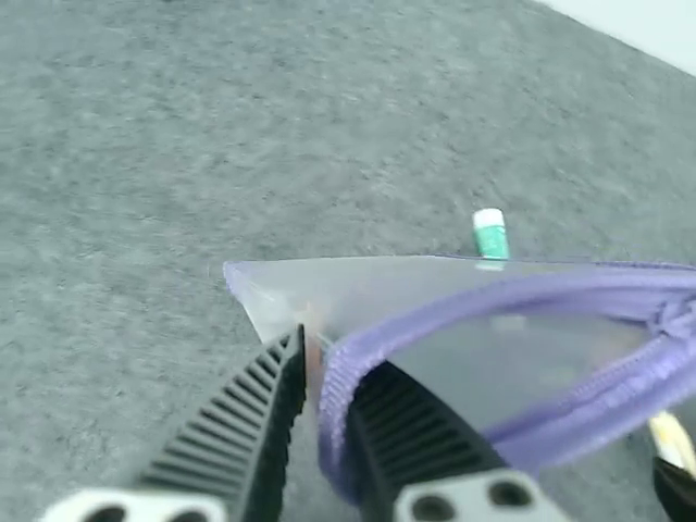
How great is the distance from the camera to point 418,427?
95 mm

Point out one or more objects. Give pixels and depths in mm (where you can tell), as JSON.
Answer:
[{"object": "grey mat", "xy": [164, 131], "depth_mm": 336}, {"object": "green-and-white glue stick", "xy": [489, 233], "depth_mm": 333}, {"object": "pouch", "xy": [381, 285]}]

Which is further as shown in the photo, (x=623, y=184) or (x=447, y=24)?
(x=447, y=24)

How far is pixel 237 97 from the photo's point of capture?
1.174 feet

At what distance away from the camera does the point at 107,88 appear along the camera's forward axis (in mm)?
341

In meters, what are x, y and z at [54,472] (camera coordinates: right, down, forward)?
(-0.147, 0.107, 0.249)

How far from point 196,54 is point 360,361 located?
336mm

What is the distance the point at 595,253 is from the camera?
1.182 feet

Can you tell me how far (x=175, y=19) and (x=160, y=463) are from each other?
378 mm

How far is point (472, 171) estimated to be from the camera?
36.9cm

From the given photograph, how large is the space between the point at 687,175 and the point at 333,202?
0.30 metres

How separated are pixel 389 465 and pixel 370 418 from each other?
0.046 feet

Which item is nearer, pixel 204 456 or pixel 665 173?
pixel 204 456

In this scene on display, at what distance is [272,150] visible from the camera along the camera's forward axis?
0.34m

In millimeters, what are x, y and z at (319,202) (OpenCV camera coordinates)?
(-18, -40, 335)

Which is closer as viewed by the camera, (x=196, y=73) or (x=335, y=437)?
(x=335, y=437)

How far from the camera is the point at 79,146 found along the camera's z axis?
321 mm

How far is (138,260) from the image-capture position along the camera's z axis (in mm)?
298
